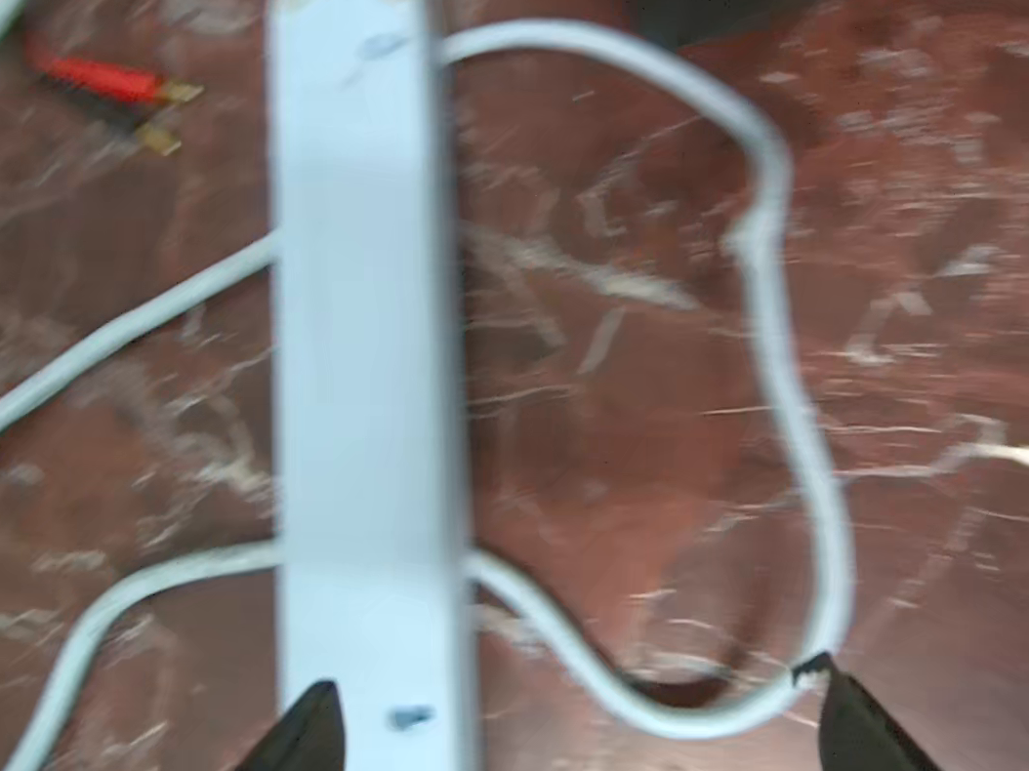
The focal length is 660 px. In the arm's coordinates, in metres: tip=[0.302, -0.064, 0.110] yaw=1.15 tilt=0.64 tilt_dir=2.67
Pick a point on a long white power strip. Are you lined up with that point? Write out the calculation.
Long white power strip: at (384, 565)
Where the gripper would land, going straight down: (569, 574)
Offset right in the image ≈ -0.047 m
Offset up in the image ≈ 0.007 m
Image right, in the arm's axes = (cos(yaw), sin(yaw)) = (cos(1.15), sin(1.15)) = (0.408, 0.913)
Image up, in the arm's axes = (-sin(yaw), cos(yaw)) = (-0.913, 0.408)
Move = offset right × image right + offset up × image up = -0.047 × (0.408, 0.913) + 0.007 × (-0.913, 0.408) = (-0.026, -0.040) m
Target = tip + move = (0.302, -0.064) + (-0.026, -0.040) = (0.276, -0.104) m
Distance to move = √((-0.026)² + (-0.040)²) = 0.048 m
Lined up (within 0.02 m)? 0.048 ≥ 0.02, so no
